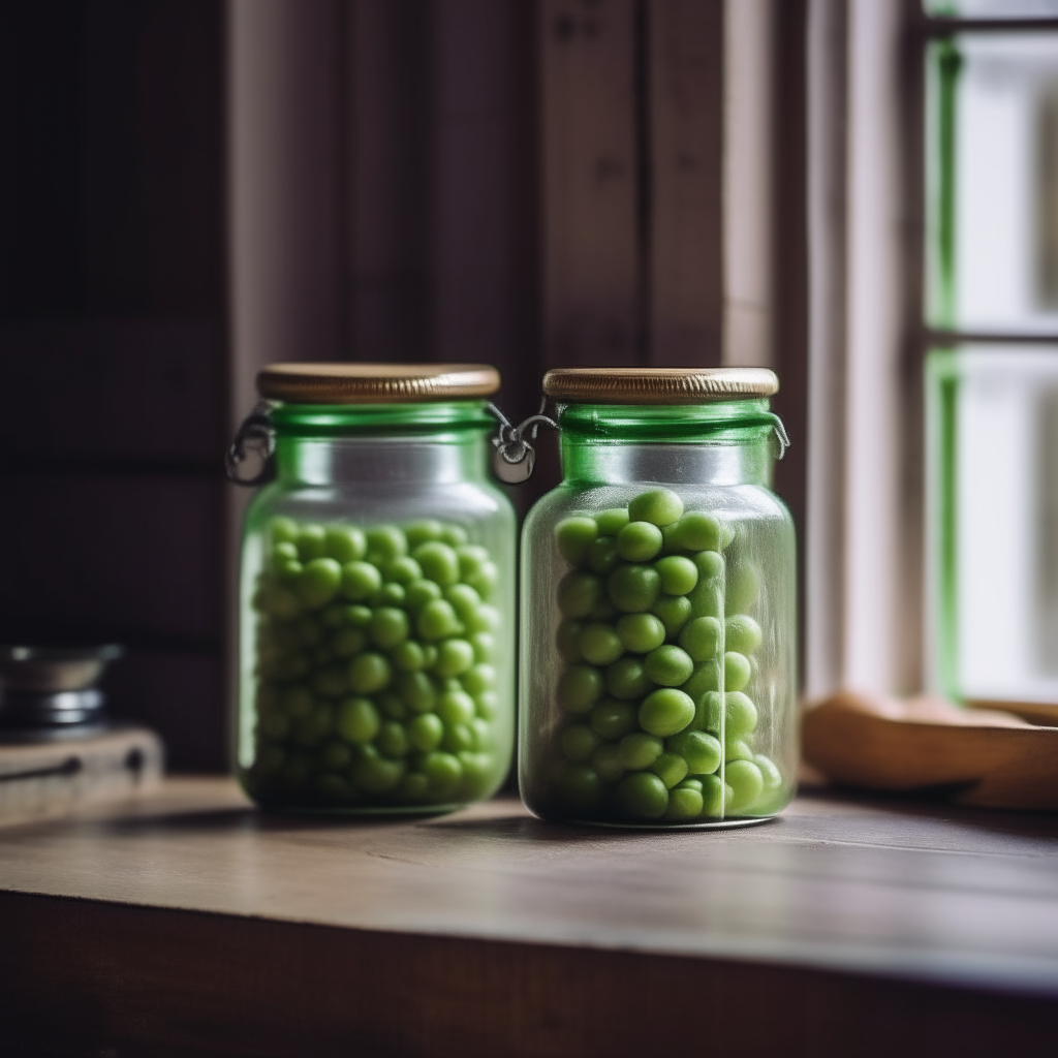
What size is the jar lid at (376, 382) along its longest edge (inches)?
~2.8 inches.
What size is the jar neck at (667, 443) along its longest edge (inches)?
~2.4 inches.
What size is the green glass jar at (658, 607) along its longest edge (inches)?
~5.0 inches.
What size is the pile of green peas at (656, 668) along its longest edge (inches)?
~3.6 inches.
